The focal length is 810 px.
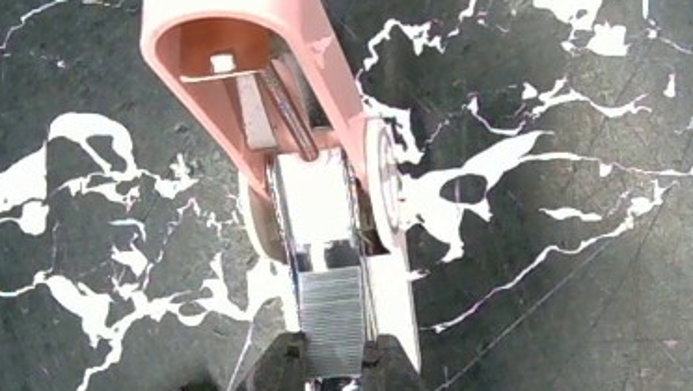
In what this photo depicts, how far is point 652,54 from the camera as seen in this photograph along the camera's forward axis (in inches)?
6.37

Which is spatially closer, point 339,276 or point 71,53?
point 339,276

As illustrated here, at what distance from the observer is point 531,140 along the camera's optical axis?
168 mm

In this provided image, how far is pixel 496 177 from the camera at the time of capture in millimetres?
170

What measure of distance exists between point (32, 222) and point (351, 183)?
0.270 ft

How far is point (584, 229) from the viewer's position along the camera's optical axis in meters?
0.168

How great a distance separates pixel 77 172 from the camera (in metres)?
0.187

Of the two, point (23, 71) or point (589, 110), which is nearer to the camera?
point (589, 110)

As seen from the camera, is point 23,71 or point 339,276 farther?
point 23,71

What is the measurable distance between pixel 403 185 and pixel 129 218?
0.208 feet

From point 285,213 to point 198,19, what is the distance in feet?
0.162

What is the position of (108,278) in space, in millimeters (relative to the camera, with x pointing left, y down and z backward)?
(55, 20, -189)

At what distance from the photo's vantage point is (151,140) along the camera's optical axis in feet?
0.600

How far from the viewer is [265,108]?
133 mm

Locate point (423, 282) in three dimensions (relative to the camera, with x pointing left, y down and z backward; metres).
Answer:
(-0.017, 0.019, -0.175)

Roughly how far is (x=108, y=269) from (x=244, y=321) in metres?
0.034

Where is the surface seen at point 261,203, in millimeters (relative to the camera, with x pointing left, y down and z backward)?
(16, 2, -156)

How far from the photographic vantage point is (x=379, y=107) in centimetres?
17.3

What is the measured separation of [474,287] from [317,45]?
0.076 m

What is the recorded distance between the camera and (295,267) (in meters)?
0.155
